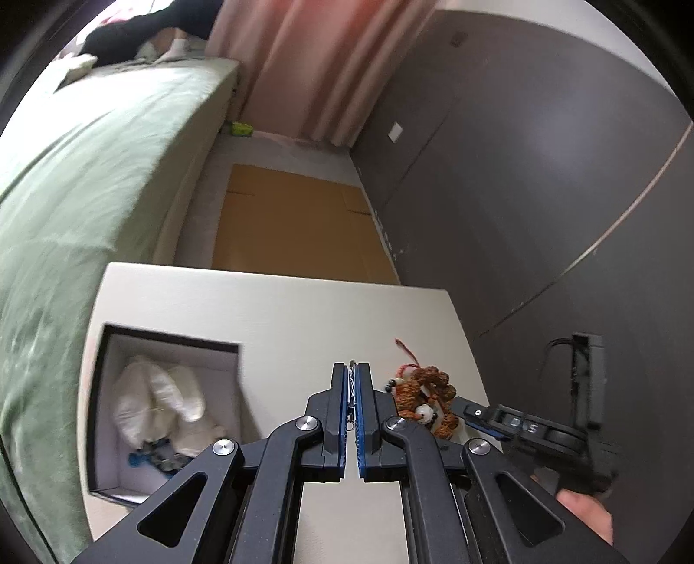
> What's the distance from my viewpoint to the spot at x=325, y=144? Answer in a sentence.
The distance from the camera to the spot at x=325, y=144 comes out to 141.9 centimeters.
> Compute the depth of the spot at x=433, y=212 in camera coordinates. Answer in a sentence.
Looking through the camera, the spot at x=433, y=212 is about 88.2 centimeters away.
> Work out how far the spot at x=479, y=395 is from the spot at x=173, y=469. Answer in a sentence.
Measured in 3D, the distance from the spot at x=479, y=395 to the spot at x=173, y=469 is 33.3 centimeters.
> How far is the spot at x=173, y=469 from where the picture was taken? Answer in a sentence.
The image puts the spot at x=173, y=469 at a depth of 12.8 centimeters.
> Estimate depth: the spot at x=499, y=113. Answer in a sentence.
The depth at the spot at x=499, y=113 is 58.7 centimeters.
